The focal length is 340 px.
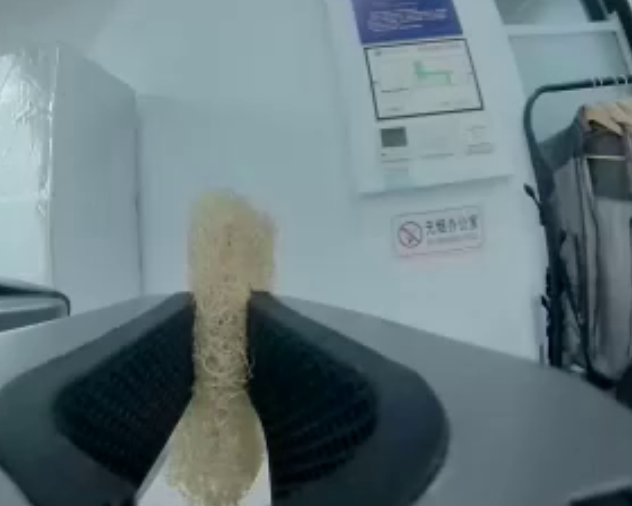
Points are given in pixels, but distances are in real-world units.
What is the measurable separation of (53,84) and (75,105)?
7.7 cm

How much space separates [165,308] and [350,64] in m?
0.899

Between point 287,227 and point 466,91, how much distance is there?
59.6 cm

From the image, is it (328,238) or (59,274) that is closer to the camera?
(59,274)

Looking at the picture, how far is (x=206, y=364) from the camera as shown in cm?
11.6

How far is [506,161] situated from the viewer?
0.869 metres

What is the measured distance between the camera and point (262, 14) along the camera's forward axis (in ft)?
2.695

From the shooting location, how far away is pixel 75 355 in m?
0.067

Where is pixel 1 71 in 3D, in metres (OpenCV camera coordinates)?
(-0.668, -0.342, 0.453)

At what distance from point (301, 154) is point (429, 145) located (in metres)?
0.333

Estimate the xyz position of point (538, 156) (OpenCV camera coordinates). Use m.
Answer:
(0.601, -0.209, 0.861)

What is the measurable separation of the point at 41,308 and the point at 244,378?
17.4 cm

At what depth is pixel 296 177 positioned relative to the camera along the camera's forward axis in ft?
2.928

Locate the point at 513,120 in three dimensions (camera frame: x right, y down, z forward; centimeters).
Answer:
(54.9, -31.1, 86.0)

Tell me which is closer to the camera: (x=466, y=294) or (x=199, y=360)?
(x=199, y=360)

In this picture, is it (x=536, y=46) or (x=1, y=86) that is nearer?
(x=1, y=86)

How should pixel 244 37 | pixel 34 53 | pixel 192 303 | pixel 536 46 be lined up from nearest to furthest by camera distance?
pixel 192 303, pixel 34 53, pixel 244 37, pixel 536 46

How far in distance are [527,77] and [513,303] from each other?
2.850 ft

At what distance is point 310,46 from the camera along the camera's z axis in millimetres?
842

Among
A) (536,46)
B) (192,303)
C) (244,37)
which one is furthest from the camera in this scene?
(536,46)

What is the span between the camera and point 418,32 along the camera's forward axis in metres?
0.819

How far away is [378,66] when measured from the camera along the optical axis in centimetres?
82.8

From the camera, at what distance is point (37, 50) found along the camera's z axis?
1.482ft
